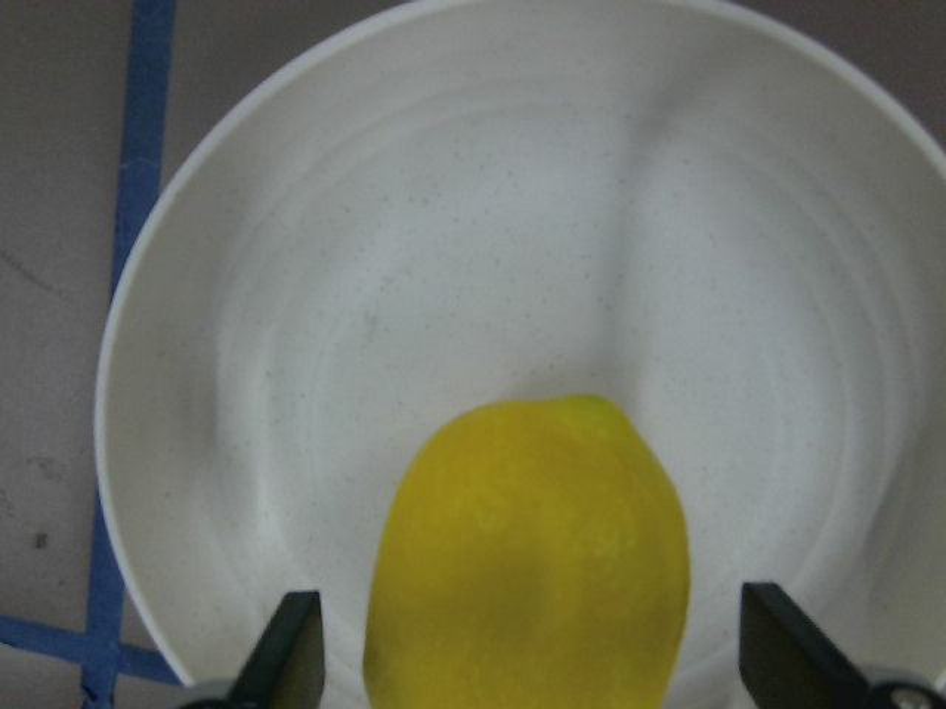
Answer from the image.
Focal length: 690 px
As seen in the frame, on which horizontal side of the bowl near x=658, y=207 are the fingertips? Left.
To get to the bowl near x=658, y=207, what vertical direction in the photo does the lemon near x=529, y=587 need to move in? Up.
